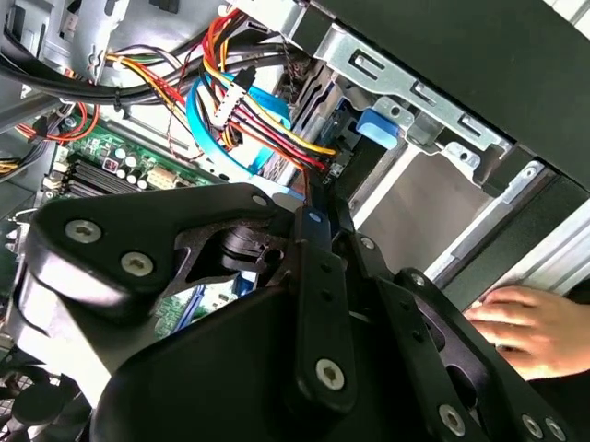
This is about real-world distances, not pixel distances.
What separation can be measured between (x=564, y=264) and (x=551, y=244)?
3.5 cm

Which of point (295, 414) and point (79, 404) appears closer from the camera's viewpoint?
point (295, 414)

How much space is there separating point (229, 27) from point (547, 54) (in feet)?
0.396

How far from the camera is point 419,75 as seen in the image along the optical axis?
0.121 m

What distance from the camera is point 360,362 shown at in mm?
80

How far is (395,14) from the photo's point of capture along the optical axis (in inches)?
4.31

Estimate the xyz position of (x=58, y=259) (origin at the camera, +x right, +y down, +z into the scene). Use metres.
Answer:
(-0.042, 0.007, 0.065)

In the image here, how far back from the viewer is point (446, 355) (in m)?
0.103

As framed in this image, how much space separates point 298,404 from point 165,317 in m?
0.361

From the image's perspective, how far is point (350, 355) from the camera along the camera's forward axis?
71mm

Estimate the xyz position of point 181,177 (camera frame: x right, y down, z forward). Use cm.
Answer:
(-9.4, -3.5, 30.2)

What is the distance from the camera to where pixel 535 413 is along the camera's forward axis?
83mm

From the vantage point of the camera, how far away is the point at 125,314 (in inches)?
2.71

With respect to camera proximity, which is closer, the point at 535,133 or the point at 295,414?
the point at 295,414

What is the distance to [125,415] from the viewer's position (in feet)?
0.169

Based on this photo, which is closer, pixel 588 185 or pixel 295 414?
pixel 295 414

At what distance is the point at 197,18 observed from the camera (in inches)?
10.16

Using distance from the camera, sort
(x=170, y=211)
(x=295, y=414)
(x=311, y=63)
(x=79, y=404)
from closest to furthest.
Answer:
(x=295, y=414)
(x=170, y=211)
(x=311, y=63)
(x=79, y=404)

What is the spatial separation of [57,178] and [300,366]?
11.63 inches

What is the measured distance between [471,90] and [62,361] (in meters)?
0.137

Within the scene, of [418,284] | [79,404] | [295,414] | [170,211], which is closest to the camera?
[295,414]

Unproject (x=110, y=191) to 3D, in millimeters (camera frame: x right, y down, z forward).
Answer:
(-155, -23, 306)

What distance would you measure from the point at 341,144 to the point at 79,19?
6.91 inches
